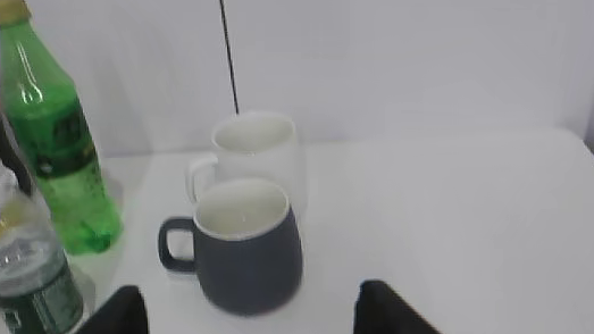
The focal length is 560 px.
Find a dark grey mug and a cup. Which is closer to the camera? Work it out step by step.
Dark grey mug: at (247, 264), depth ≈ 40.4 cm
Cup: at (251, 134), depth ≈ 55.2 cm
Depths: 40.4 < 55.2
Closer to the camera: dark grey mug
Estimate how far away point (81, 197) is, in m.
0.500
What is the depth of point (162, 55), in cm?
60.2
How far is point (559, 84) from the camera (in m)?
0.602
